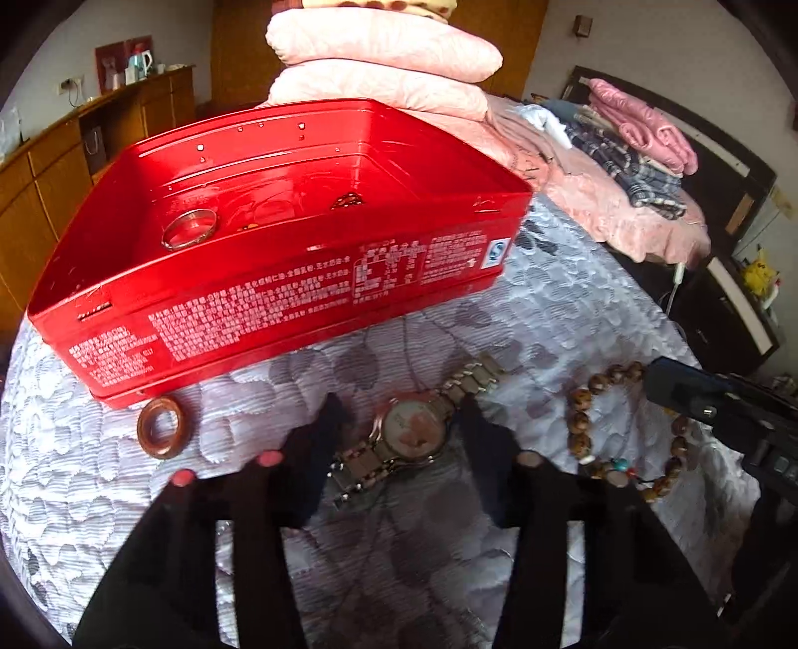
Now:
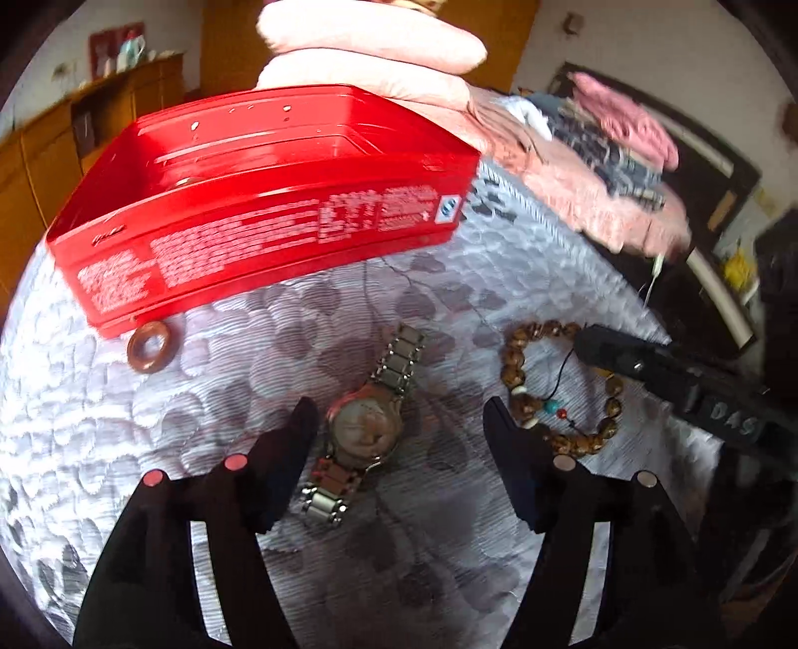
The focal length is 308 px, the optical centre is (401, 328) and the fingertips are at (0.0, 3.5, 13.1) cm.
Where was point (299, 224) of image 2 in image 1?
[329, 285]
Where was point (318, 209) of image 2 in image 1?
[352, 267]
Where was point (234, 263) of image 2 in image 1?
[252, 333]
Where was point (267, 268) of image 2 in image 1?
[291, 335]
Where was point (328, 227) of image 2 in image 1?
[364, 286]
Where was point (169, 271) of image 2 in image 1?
[175, 345]
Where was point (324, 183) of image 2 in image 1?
[359, 237]
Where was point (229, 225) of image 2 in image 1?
[243, 293]
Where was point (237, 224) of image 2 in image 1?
[253, 291]
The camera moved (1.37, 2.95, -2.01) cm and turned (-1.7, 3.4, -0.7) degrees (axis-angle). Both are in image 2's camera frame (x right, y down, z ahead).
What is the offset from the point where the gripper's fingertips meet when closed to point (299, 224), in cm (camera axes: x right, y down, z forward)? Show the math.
Match in image 1: (329, 285)
Lens distortion: too large to triangulate
Depth ≈ 13.7 cm
Right of the camera ≈ -4.9 cm
Down from the camera ≈ -5.0 cm
From the fingertips = (right, down, depth) - fingertips = (-4.9, -5.0, 13.7) - (0.0, 3.5, 13.1) = (-4.9, -8.5, 0.6) cm
Between the fingers? no
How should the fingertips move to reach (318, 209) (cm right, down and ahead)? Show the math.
Match in image 1: (352, 267)
Lens distortion: too large to triangulate
Depth ≈ 13.6 cm
Right of the camera ≈ -3.9 cm
Down from the camera ≈ -5.7 cm
From the fingertips = (right, down, depth) - fingertips = (-3.9, -5.7, 13.6) - (0.0, 3.5, 13.1) = (-3.9, -9.2, 0.5) cm
Between the fingers? no
